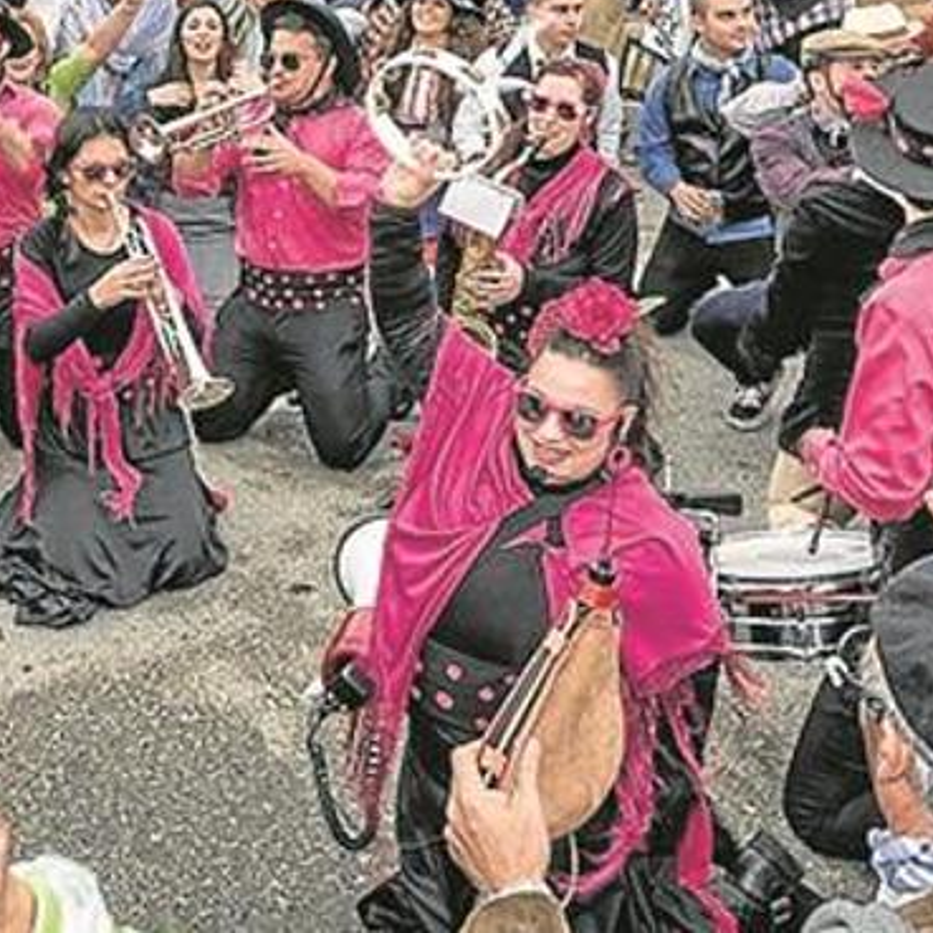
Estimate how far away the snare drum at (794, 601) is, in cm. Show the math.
Edges: (714, 578), (878, 578)
Actual size ≈ 32.2 cm
Apparent size = 878 - 714 = 164 px
Focal length ≈ 2180 px
Distance from the camera = focal length × actual size / apparent size = 2180 × 32.2 / 164 = 428.0 cm
